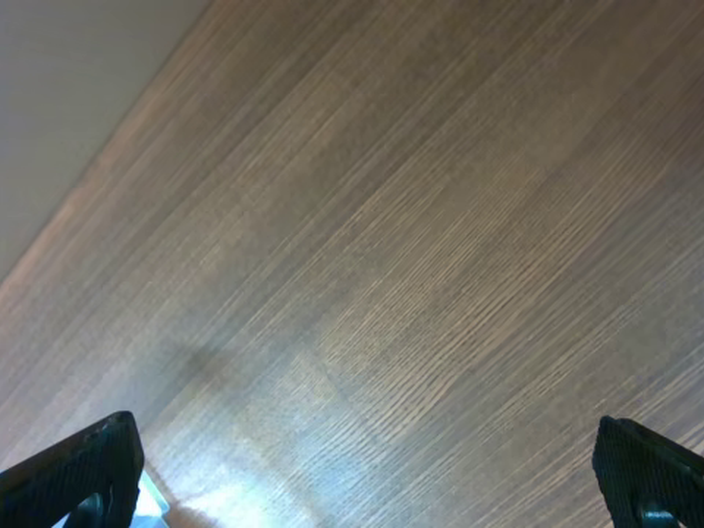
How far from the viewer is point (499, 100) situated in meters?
0.339

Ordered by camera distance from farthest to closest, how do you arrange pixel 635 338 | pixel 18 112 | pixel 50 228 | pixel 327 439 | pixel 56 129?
pixel 50 228, pixel 56 129, pixel 18 112, pixel 327 439, pixel 635 338

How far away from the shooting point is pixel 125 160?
47.2 centimetres

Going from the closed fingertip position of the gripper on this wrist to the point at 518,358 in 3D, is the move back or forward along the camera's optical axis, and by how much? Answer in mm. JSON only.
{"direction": "forward", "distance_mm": 217}

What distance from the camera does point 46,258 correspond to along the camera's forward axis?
1.625ft

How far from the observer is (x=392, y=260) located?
35.5cm

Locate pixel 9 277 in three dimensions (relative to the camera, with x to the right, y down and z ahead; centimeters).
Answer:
(-35.4, 1.5, 51.2)

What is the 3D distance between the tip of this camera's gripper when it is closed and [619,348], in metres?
0.254

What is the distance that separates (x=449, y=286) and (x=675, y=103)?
19.0 cm

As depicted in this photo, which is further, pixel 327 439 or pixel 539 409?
pixel 327 439

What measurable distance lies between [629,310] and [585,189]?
8.3cm

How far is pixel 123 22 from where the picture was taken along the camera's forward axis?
420 mm

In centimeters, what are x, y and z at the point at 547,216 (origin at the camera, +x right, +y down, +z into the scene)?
(13.4, -3.2, 31.6)

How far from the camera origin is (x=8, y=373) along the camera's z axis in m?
0.495

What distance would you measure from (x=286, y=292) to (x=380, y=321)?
3.27 inches

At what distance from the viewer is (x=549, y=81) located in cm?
32.7

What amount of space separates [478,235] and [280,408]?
20.1 centimetres

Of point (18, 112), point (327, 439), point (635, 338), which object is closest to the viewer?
point (635, 338)

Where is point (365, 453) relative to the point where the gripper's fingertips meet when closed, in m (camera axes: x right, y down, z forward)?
(0.005, 0.103, 0.248)

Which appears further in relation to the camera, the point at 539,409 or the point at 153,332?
the point at 153,332

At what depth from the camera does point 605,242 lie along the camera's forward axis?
30.0cm

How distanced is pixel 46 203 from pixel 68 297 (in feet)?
0.321

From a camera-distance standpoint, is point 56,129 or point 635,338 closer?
point 635,338

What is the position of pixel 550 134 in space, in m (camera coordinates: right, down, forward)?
(0.139, -0.090, 0.322)

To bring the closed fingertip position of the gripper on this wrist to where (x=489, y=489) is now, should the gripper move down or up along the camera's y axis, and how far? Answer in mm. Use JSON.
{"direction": "down", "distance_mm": 114}

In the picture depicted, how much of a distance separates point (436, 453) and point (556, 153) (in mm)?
223

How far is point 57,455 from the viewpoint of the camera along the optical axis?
0.075 metres
